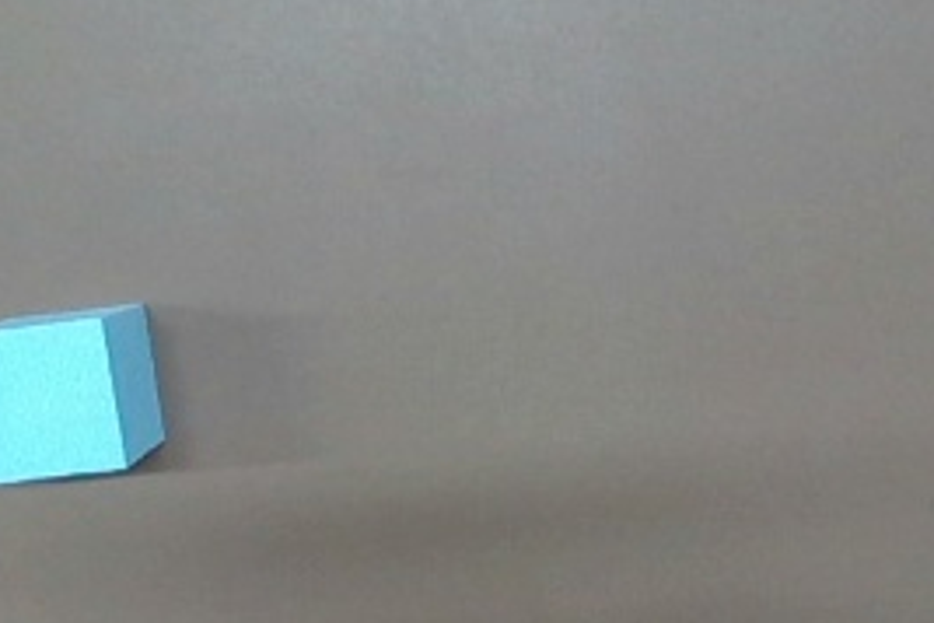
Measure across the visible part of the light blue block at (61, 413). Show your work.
Real size ~ 6.1 cm
Edges: (47, 317), (70, 473)
Apparent size = sqrt((70 - 47)**2 + (473 - 317)**2) = 158 px
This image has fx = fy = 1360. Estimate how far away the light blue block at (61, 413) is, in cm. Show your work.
Distance = focal length * real size / apparent size = 1360 * 6.1 / 158 = 52.5 cm
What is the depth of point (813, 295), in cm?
56.5
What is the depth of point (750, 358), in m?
0.57
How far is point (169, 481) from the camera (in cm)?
58.6
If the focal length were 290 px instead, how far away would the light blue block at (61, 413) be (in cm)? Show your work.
Distance = focal length * real size / apparent size = 290 * 6.1 / 158 = 11.2 cm
